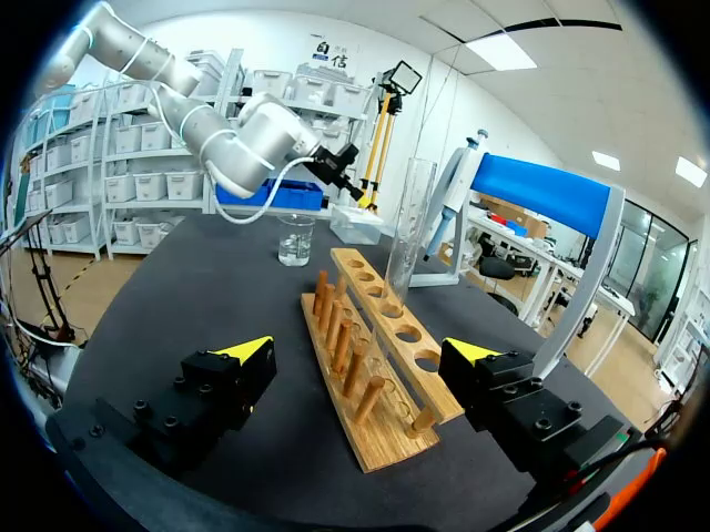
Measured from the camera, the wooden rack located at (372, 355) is 22 cm away.
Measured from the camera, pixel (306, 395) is 19 cm away.
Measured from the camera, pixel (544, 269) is 133 cm away.
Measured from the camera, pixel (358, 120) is 178 cm away.
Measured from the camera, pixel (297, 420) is 16 cm away.
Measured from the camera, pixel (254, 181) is 37 cm away.
